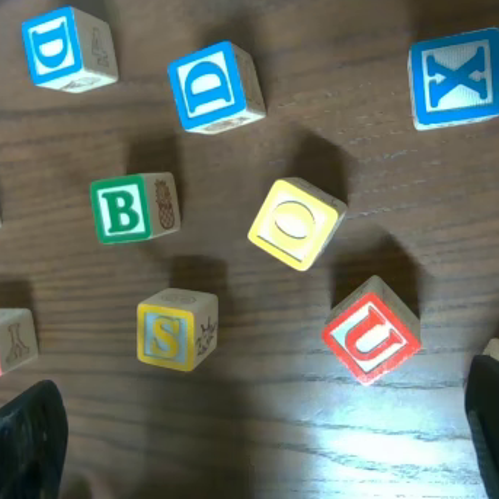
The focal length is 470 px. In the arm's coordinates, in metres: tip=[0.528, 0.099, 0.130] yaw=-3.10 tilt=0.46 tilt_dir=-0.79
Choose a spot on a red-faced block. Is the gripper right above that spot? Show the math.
Red-faced block: pixel (373, 339)
Where the gripper would land: (341, 282)
Gap right in the picture ≈ 0.017 m
Gap up in the picture ≈ -0.017 m
Picture right, in the arm's axes = (cos(yaw), sin(yaw)) = (cos(-3.10), sin(-3.10)) = (-0.999, -0.042)
Picture up, in the arm's axes = (-sin(yaw), cos(yaw)) = (0.042, -0.999)
Move = gap right × picture right + gap up × picture up = 0.017 × (-0.999, -0.042) + (-0.017) × (0.042, -0.999) = (-0.018, 0.016) m
Target = tip + move = (0.528, 0.099) + (-0.018, 0.016) = (0.510, 0.115) m
Length of the move = √((-0.018)² + 0.016²) = 0.024 m
Lined up (within 0.02 m)? 0.024 ≥ 0.02, so no
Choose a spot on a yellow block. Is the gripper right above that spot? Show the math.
Yellow block: pixel (165, 323)
Where the gripper would land: (341, 282)
Gap right in the picture ≈ -0.077 m
Gap up in the picture ≈ -0.019 m
Picture right, in the arm's axes = (cos(yaw), sin(yaw)) = (cos(-3.10), sin(-3.10)) = (-0.999, -0.042)
Picture up, in the arm's axes = (-sin(yaw), cos(yaw)) = (0.042, -0.999)
Move = gap right × picture right + gap up × picture up = -0.077 × (-0.999, -0.042) + (-0.019) × (0.042, -0.999) = (0.076, 0.022) m
Target = tip + move = (0.528, 0.099) + (0.076, 0.022) = (0.604, 0.121) m
Length of the move = √(0.076² + 0.022²) = 0.079 m
Lined up (within 0.02 m)? 0.079 ≥ 0.02, so no
